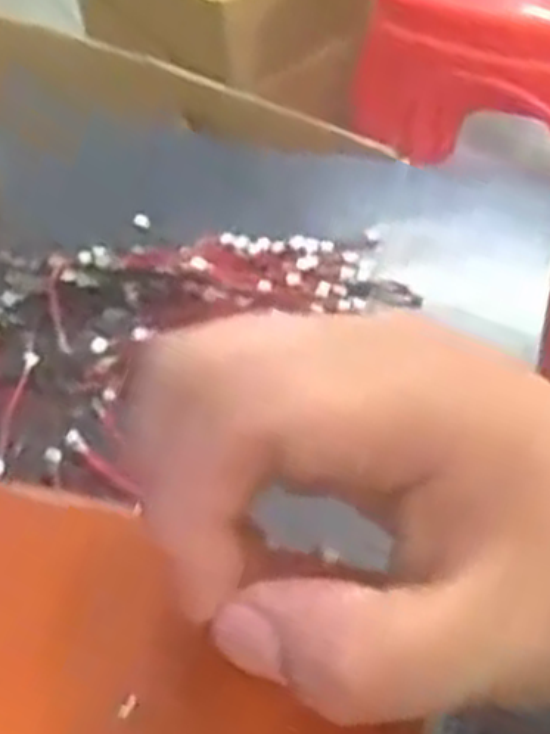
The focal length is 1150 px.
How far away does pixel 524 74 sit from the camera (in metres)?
1.056

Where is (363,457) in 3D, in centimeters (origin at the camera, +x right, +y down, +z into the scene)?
(1.5, 1.6, 19.7)

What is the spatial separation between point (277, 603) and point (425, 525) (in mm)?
30

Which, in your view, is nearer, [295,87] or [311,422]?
[311,422]

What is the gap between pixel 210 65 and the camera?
1.359 metres

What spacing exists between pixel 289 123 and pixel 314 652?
33.46 inches

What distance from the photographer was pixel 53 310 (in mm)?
471

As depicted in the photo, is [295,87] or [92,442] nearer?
[92,442]

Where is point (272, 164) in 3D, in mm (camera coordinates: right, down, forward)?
(-2, -181, 1037)

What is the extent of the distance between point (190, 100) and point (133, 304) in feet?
1.931

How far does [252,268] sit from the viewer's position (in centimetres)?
48.2

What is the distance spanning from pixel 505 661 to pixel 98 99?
3.025ft

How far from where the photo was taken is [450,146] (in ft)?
4.804

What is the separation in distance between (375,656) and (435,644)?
0.035ft

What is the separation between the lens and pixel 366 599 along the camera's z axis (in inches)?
7.62

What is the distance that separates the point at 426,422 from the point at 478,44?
914 mm

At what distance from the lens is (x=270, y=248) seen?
489mm

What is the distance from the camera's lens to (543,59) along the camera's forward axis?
3.404 ft

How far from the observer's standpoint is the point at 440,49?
1.064 metres

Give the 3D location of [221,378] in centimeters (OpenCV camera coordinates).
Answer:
(-0.9, 0.2, 20.0)

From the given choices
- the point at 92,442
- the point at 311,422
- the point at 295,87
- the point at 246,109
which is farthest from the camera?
the point at 295,87

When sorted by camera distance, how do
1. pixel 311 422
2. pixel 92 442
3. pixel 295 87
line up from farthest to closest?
1. pixel 295 87
2. pixel 92 442
3. pixel 311 422
